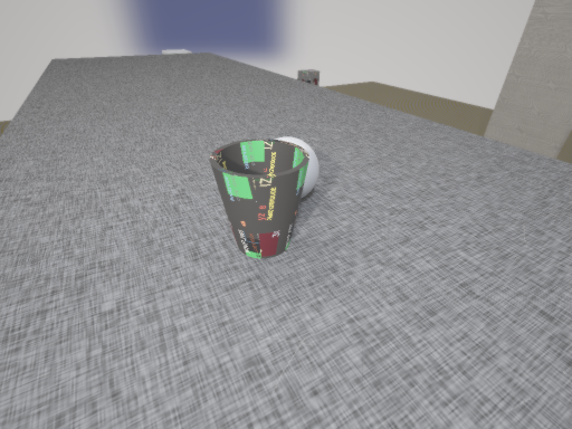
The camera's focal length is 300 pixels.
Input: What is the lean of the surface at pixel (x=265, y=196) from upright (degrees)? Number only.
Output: 9
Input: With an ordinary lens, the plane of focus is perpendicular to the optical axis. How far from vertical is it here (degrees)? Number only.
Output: 33
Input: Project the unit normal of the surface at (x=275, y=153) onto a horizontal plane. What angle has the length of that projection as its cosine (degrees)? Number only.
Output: 8
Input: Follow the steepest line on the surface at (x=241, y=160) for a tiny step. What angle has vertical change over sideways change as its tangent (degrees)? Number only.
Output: 81
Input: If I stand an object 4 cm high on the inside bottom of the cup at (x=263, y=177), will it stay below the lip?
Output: yes
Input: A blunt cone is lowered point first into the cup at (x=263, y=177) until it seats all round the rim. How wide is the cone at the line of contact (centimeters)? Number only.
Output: 5
